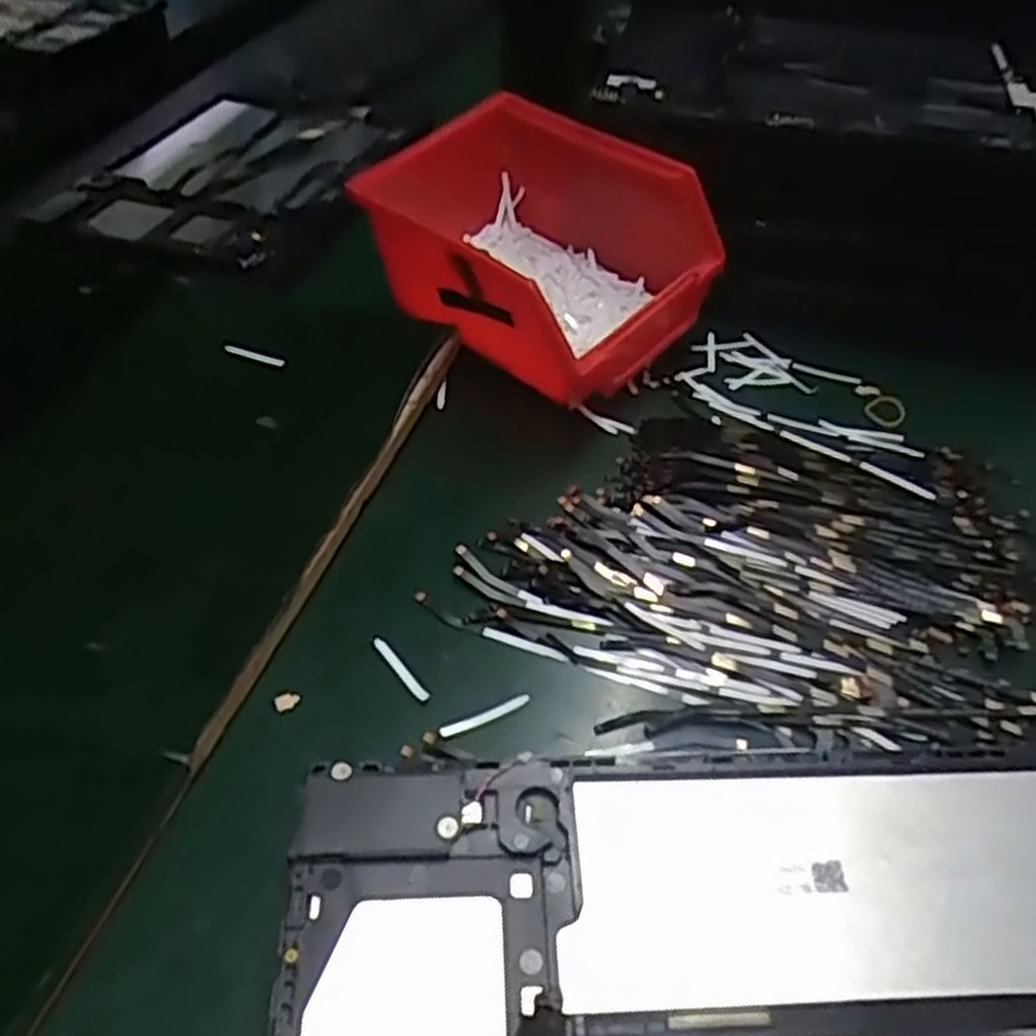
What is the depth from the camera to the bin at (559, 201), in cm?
40.3
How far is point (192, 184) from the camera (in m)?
0.527
